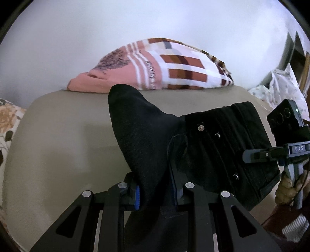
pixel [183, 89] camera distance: 0.40m
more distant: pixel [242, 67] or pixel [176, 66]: Pixel [242, 67]
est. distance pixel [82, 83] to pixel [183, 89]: 0.36m
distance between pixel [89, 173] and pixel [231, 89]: 0.70m
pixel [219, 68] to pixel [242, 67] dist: 0.37m
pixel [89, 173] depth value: 0.20m
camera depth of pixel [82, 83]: 0.33m
